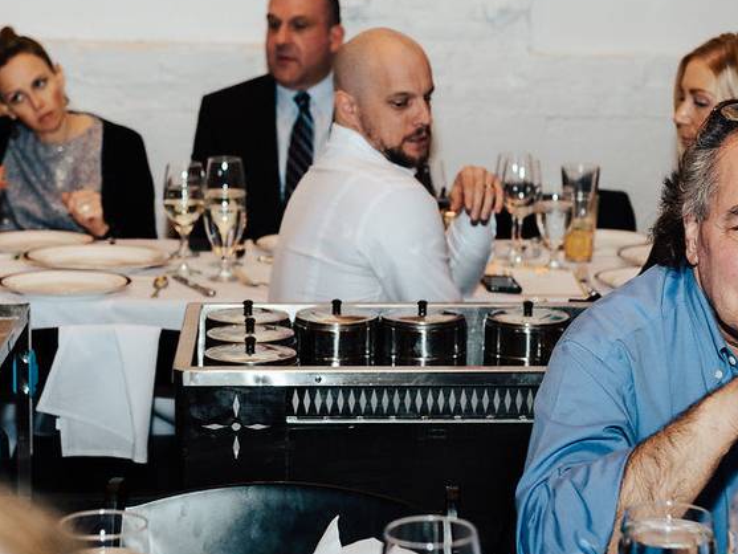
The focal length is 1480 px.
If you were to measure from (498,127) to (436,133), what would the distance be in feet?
0.79

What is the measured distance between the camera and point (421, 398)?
264cm

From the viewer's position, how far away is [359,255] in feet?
10.7

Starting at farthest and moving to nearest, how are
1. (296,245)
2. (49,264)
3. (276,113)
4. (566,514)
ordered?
(276,113), (49,264), (296,245), (566,514)

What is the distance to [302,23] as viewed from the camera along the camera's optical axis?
506cm

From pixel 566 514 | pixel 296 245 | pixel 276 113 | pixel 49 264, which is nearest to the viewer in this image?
pixel 566 514

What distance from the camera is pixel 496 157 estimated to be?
18.5ft

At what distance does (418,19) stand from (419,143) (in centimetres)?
202

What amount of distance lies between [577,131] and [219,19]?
4.68 ft

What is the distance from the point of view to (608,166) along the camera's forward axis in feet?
18.7

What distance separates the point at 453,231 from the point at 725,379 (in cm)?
161

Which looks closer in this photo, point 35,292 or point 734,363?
point 734,363

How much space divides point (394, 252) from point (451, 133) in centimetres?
247

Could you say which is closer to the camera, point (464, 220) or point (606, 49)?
point (464, 220)

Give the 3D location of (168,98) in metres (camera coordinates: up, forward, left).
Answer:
(0.67, 5.54, 0.75)

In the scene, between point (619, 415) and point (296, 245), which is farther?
point (296, 245)

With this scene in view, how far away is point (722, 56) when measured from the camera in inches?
149

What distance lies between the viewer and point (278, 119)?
5171 millimetres

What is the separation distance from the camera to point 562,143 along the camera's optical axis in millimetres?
5648

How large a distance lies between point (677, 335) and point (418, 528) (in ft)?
2.86

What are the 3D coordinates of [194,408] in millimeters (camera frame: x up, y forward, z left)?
(-232, 2606, 308)

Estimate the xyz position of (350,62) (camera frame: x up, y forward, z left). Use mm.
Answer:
(523, 3605, 45)

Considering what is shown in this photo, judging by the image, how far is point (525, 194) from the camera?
3.89 metres
